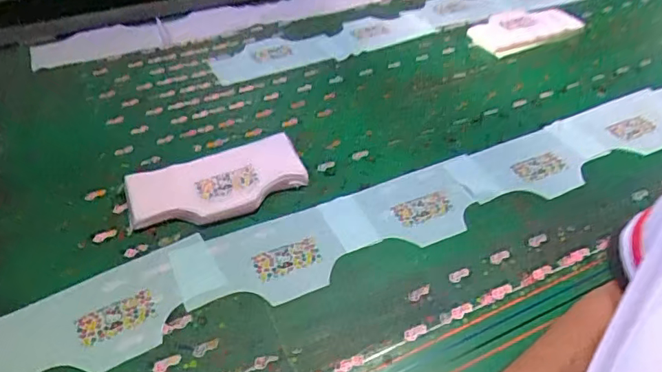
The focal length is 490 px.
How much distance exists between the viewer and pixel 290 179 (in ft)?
2.84

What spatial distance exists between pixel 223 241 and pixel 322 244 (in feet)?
0.51

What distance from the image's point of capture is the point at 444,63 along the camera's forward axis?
47.87 inches

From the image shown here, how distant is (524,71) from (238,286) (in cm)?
86.7

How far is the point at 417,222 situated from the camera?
815 mm

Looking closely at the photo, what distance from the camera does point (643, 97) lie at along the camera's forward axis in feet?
3.73

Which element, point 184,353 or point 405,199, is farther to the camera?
point 405,199

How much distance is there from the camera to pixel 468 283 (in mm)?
725

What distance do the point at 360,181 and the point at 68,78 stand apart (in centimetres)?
77.6

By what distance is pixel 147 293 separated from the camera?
698mm

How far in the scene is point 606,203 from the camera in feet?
2.79

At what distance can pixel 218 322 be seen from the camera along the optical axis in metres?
0.67

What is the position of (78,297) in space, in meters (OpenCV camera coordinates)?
(-0.359, 0.159, 0.701)

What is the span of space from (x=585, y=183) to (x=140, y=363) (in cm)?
79.2

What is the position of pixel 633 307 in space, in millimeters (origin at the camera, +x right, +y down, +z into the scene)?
(173, 69, 281)

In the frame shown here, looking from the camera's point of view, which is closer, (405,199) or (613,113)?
(405,199)

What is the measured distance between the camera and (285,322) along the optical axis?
2.212 ft

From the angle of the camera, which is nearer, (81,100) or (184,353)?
(184,353)

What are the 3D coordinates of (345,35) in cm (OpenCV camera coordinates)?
(3.6, -39.0, 128.4)

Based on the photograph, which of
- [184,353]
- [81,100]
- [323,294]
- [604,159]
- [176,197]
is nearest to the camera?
[184,353]

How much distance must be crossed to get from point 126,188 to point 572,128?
881 millimetres

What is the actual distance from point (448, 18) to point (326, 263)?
1018 millimetres

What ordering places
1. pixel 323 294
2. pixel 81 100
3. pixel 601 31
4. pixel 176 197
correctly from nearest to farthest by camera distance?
pixel 323 294
pixel 176 197
pixel 81 100
pixel 601 31
